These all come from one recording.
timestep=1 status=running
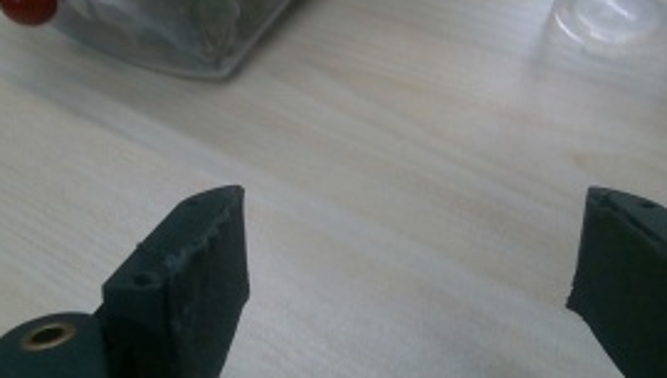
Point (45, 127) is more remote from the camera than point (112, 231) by 3 cm.
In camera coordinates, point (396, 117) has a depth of 18 cm.
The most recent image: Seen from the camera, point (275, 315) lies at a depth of 14 cm.
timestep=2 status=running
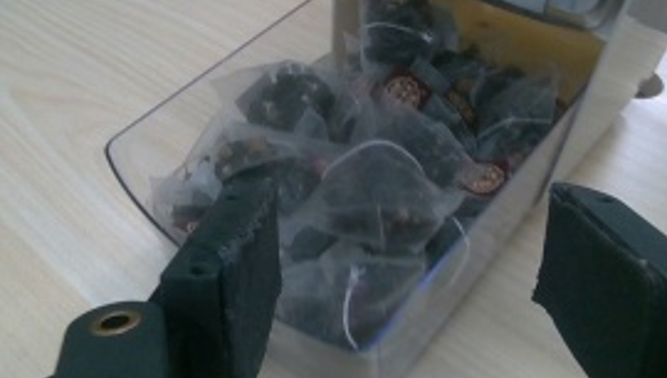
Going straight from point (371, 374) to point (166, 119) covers 12 cm.
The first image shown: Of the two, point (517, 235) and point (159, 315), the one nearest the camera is point (159, 315).
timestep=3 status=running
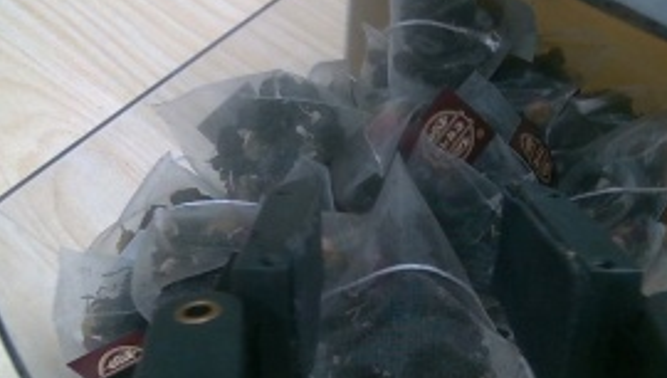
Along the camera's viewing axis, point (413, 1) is 15 cm out.
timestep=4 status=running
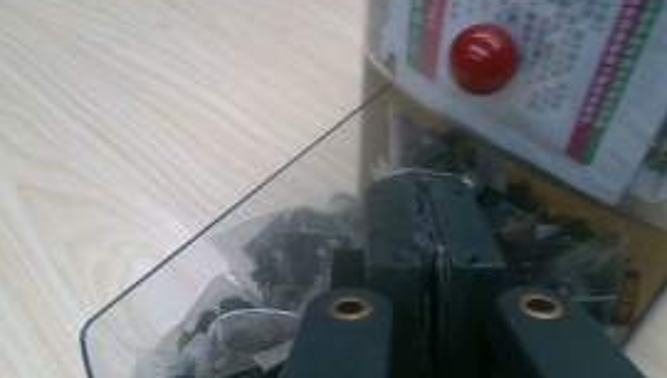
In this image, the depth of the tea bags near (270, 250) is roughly 19 cm.
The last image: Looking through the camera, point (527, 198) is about 20 cm away.
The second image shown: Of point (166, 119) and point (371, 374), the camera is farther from point (166, 119).
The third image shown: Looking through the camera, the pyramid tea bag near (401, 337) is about 11 cm away.
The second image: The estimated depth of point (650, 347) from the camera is 7 cm.
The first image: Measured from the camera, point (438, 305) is 14 cm away.
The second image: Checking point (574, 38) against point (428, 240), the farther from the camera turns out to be point (574, 38).
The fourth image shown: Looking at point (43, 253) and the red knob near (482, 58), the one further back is point (43, 253).
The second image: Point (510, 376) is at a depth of 20 cm.
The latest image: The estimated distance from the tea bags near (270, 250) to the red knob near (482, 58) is 10 cm.
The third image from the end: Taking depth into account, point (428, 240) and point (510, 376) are 7 cm apart.
